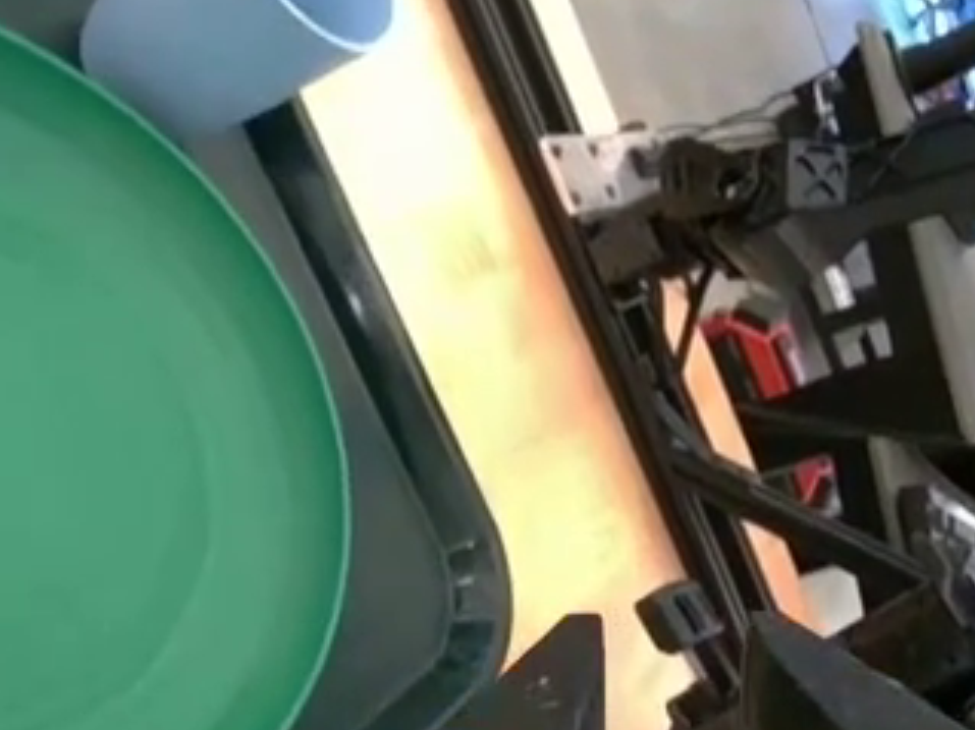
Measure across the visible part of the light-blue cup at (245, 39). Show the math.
Actual size ≈ 10.7 cm
Opposite edges: (84, 39), (380, 39)
Size in the image = 380 - 84 = 296 px
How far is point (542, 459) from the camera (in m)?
0.554
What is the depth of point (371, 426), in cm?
44.9
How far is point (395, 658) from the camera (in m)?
0.423
